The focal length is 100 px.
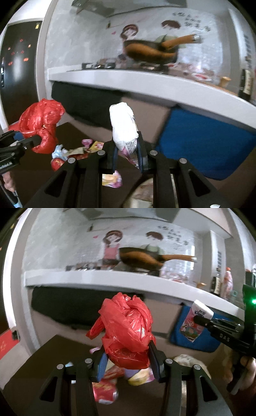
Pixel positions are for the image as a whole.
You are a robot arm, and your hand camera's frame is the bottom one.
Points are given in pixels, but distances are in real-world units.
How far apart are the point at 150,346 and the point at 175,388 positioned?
5.7cm

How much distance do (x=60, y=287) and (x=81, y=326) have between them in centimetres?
21.6

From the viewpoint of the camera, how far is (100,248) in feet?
2.57

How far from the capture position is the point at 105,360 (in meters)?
0.09

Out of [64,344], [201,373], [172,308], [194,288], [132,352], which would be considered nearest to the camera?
[201,373]

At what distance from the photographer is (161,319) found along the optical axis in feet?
1.21

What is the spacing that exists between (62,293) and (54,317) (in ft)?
0.45

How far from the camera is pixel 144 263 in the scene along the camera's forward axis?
46.6cm

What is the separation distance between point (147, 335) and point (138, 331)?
0.038ft

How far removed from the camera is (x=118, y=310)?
0.11 metres

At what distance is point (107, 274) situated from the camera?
0.31 meters

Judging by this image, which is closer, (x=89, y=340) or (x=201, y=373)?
(x=201, y=373)

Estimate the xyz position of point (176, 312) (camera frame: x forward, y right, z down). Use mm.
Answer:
(351, 185, -11)

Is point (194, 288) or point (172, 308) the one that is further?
point (172, 308)

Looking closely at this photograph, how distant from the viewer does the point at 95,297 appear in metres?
0.35

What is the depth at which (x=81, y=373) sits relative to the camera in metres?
0.06

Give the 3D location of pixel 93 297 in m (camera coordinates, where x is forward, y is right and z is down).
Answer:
(0.355, -0.133, -0.070)
